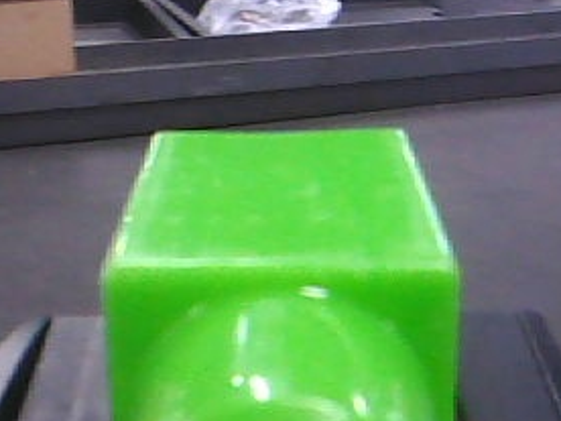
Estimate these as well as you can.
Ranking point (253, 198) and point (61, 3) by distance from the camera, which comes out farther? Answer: Point (61, 3)
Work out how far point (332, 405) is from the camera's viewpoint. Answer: Approx. 8.3 cm
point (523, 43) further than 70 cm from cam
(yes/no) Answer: Yes
